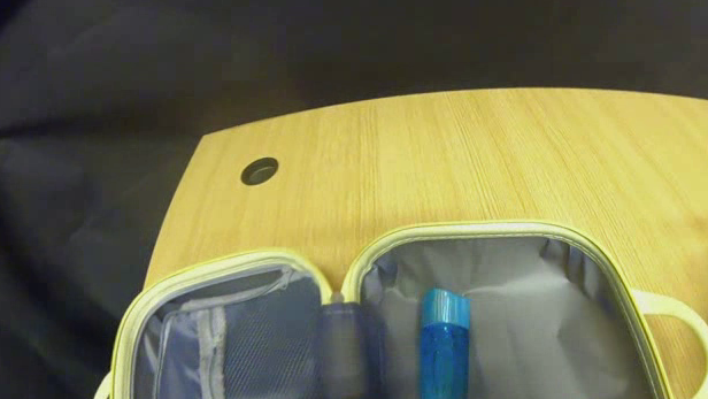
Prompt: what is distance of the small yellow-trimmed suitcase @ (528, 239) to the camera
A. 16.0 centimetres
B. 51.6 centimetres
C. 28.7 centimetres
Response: C. 28.7 centimetres

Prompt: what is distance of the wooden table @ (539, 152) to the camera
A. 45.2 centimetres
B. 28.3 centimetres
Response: A. 45.2 centimetres

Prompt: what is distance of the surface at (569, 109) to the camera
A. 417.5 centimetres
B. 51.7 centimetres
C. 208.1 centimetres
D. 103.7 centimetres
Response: B. 51.7 centimetres

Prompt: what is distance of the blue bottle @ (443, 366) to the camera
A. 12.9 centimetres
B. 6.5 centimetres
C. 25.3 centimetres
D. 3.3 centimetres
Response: C. 25.3 centimetres

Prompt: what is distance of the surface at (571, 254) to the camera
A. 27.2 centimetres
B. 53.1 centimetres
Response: A. 27.2 centimetres

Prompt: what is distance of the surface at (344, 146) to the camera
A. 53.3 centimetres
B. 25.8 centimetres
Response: A. 53.3 centimetres

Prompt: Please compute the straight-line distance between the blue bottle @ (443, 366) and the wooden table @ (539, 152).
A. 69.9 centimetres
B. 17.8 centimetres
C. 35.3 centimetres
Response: C. 35.3 centimetres

